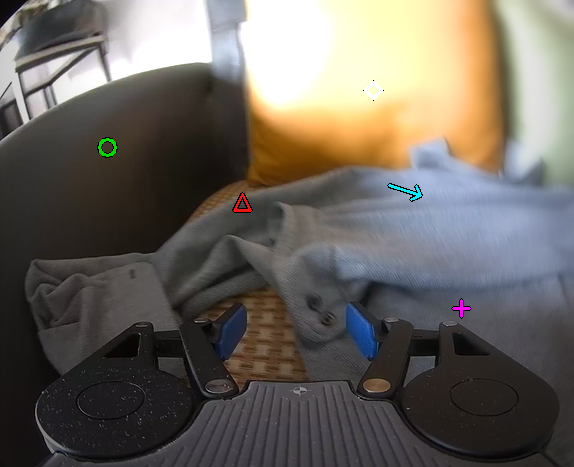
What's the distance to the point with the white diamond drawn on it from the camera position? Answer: About 28.8 centimeters.
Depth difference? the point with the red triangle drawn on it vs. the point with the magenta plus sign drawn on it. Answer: Looks like 8.5 centimeters.
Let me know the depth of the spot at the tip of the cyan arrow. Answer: 25.6 centimeters or so.
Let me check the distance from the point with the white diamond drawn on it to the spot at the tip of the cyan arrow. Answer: Around 14.5 centimeters, point to point.
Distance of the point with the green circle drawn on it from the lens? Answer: I'd say 24.1 centimeters.
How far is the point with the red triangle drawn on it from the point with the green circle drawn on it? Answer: ~17.8 centimeters
